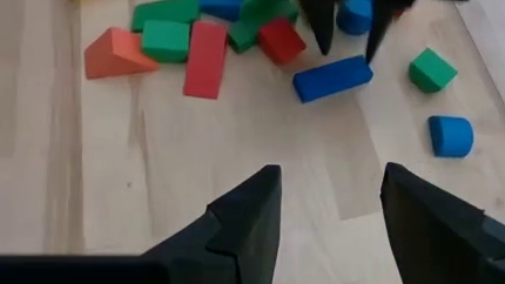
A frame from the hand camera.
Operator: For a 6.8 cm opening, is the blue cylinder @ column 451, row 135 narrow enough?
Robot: Yes
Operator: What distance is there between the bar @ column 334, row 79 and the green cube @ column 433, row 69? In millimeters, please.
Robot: 98 mm
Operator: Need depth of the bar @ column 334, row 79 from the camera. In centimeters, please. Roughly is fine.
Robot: 35 cm
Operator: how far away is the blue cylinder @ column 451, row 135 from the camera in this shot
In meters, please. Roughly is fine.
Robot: 0.33 m
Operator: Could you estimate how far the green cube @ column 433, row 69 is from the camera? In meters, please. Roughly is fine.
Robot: 0.36 m
